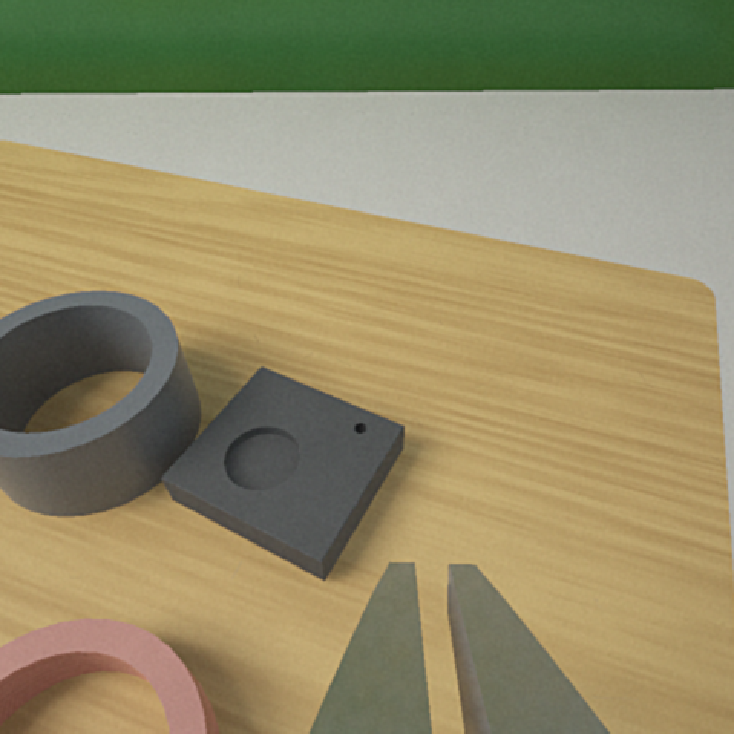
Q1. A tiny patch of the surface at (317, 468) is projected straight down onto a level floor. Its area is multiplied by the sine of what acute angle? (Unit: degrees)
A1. 90

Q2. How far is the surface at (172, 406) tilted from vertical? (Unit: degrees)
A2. 0

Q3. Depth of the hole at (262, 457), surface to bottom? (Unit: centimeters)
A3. 0.6

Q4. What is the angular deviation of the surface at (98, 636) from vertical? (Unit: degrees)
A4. 90

